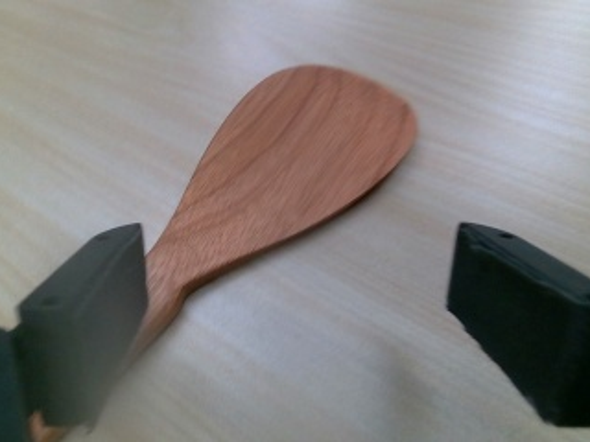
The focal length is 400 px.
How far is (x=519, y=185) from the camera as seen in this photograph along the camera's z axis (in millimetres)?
166

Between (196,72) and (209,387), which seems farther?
(196,72)

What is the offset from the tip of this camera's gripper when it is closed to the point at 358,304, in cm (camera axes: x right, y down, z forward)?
(2.2, 2.2, 2.5)

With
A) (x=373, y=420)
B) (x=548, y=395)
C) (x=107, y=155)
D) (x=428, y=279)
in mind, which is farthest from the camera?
(x=107, y=155)

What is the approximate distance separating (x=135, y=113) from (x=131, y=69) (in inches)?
1.44

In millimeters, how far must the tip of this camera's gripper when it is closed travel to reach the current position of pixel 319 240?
41

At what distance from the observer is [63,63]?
0.21 m

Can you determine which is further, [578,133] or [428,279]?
[578,133]

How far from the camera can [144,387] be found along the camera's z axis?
0.397 feet

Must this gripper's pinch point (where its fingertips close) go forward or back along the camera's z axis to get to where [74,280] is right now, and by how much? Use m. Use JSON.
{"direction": "back", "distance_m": 0.047}

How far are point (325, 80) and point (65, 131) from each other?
0.13 meters

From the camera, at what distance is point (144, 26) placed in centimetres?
23.0

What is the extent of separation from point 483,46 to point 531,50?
0.02 meters

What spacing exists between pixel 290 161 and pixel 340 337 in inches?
3.02

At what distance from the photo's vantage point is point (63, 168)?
167 mm

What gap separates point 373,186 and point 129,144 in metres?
0.11

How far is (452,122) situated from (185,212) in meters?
0.12

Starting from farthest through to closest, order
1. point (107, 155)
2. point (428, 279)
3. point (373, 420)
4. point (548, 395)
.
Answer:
1. point (107, 155)
2. point (428, 279)
3. point (373, 420)
4. point (548, 395)

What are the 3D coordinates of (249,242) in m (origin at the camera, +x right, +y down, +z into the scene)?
(-0.017, 0.008, 0.148)

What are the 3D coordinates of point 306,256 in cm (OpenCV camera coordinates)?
(0.4, 1.3, 14.8)

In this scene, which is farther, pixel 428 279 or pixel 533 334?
pixel 428 279

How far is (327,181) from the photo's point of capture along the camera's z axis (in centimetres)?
16.5

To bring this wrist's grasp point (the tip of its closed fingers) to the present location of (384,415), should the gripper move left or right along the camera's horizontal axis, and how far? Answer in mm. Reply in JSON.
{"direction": "right", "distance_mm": 27}

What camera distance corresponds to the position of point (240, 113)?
0.19 meters

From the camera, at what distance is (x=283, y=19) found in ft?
0.77

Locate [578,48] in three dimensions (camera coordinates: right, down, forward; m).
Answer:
(0.144, -0.088, 0.216)

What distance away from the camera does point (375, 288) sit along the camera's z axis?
0.14m
